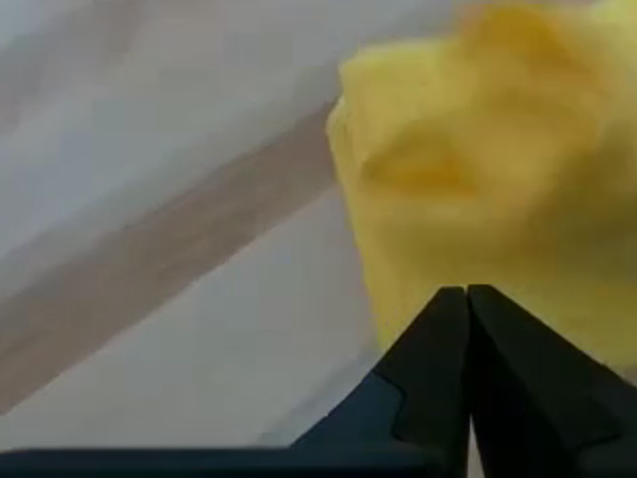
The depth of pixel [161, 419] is 6 inches.
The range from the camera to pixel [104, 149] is 8 inches.
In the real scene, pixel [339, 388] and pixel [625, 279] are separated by 3 inches, point to point.
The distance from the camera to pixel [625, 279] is 5 inches.
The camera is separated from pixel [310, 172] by 7 inches.
